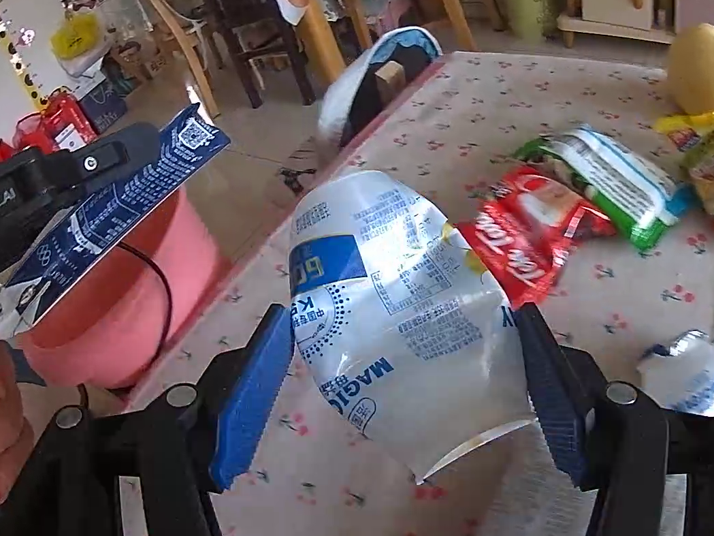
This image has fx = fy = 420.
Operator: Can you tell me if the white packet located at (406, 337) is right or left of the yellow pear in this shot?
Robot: Left.
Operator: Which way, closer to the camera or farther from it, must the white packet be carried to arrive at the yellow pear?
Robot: Farther.
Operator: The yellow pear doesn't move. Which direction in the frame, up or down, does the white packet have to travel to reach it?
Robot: Up.
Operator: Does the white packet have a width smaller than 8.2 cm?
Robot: Yes.
